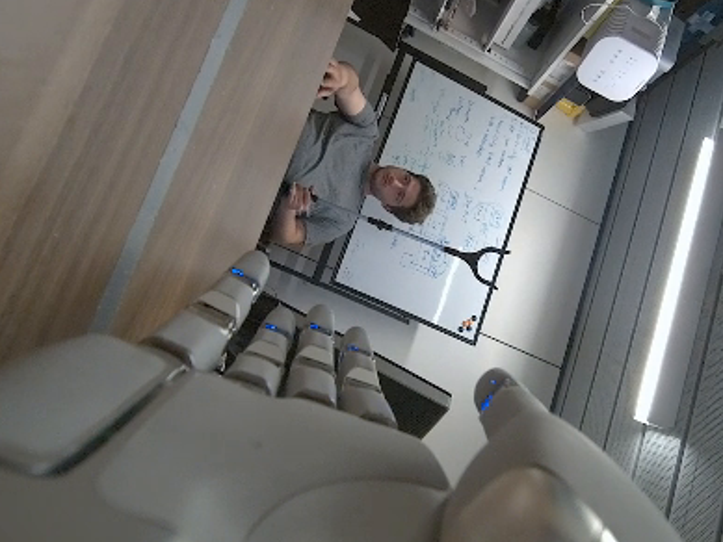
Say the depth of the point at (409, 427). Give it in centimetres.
approx. 67.6 centimetres
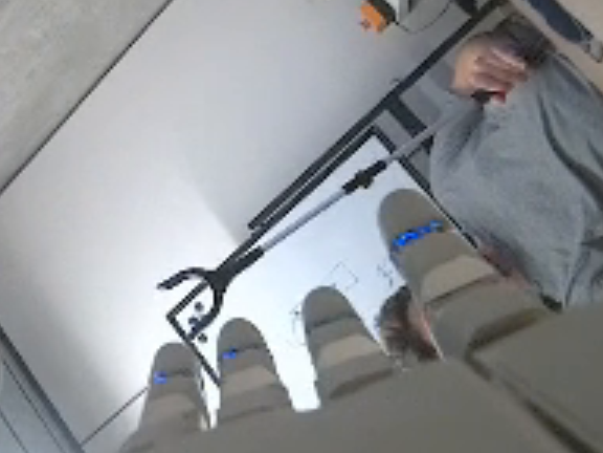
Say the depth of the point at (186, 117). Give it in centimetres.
approx. 236.6 centimetres
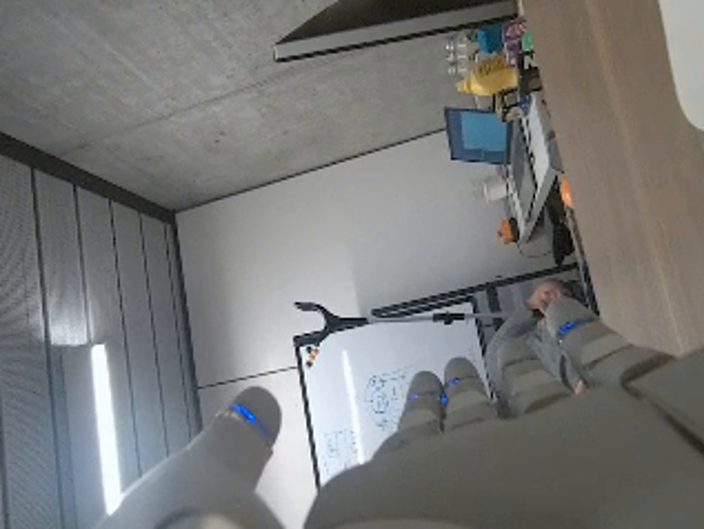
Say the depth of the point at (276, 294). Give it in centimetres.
approx. 244.4 centimetres
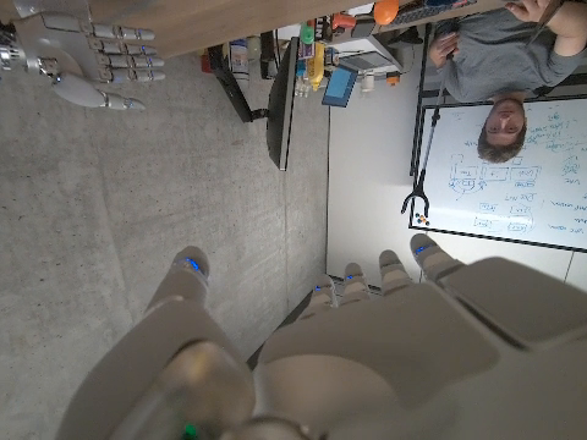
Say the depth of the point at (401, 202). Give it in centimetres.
approx. 229.4 centimetres
